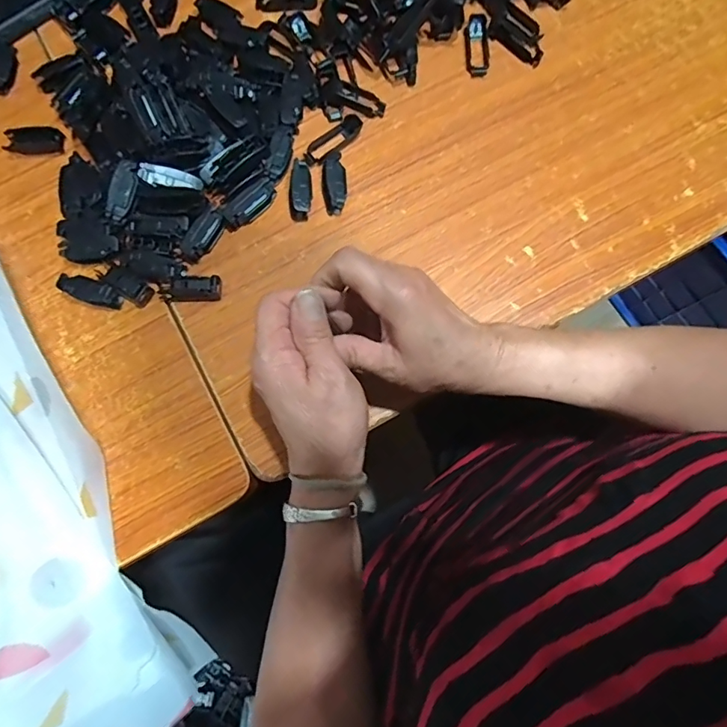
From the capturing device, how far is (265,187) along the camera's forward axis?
0.39 m

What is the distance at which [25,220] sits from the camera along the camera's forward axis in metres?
0.41

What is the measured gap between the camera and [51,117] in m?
0.41

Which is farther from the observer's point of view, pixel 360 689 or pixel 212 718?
pixel 212 718

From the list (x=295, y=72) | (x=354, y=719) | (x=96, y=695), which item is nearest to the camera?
(x=354, y=719)

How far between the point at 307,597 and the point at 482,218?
1.029 feet

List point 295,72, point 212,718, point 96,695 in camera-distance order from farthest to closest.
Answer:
point 212,718, point 295,72, point 96,695

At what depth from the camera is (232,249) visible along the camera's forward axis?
0.40m

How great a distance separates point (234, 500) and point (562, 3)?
520mm

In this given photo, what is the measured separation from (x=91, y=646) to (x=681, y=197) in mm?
583

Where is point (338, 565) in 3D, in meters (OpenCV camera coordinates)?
(-0.015, 0.122, 0.285)

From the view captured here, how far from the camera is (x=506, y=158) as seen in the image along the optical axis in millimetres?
406

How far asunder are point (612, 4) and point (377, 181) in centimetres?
28.0

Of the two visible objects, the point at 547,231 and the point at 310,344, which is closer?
the point at 310,344

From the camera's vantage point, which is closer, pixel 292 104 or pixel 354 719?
pixel 354 719

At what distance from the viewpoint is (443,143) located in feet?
1.35

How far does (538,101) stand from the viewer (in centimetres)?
41.8

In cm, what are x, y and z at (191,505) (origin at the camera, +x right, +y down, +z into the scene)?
(-13.0, 10.7, 35.7)

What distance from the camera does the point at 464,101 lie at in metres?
0.42

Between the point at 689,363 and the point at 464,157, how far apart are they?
0.789 feet

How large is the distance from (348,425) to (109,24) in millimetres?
407

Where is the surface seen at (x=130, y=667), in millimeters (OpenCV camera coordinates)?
(-183, 238, 370)

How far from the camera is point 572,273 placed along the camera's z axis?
38.2 centimetres
